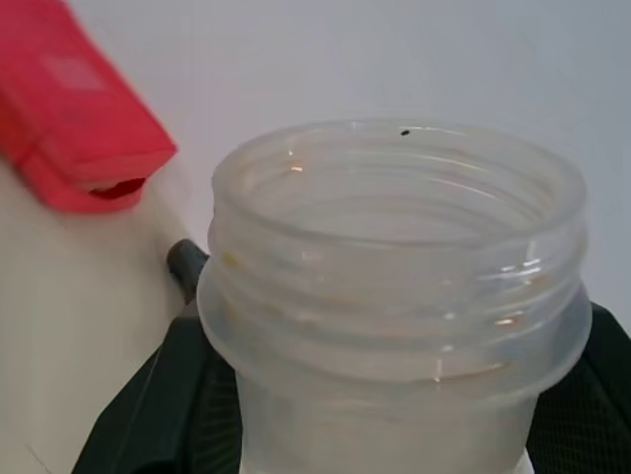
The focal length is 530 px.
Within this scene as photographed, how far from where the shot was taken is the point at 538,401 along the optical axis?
0.247ft

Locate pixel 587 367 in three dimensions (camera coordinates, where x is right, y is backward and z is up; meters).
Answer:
(0.034, -0.066, -0.016)

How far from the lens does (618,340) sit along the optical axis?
0.223ft

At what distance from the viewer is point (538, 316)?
67mm

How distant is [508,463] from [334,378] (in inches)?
1.30

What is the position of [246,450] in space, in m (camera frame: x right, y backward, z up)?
(-0.010, -0.077, -0.031)

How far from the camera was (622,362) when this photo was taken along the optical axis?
66mm

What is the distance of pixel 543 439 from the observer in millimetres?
75

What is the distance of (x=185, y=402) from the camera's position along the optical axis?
0.201 feet

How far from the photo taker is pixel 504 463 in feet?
0.251

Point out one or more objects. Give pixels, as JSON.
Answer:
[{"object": "clear threaded-mouth container", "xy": [393, 319]}]

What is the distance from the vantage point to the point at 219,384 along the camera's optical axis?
66 mm

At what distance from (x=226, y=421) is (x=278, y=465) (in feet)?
0.045
